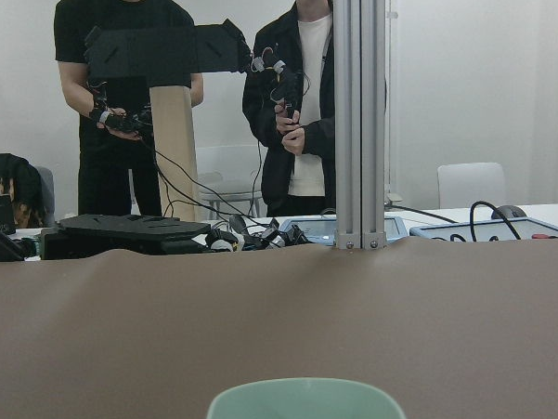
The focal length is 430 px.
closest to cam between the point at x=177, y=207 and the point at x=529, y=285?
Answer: The point at x=529, y=285.
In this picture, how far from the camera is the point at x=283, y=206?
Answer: About 4.9 ft.
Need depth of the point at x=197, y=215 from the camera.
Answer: About 4.1 ft.
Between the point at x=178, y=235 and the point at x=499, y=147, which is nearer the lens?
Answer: The point at x=178, y=235.
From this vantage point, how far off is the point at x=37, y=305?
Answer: About 1.5 ft.
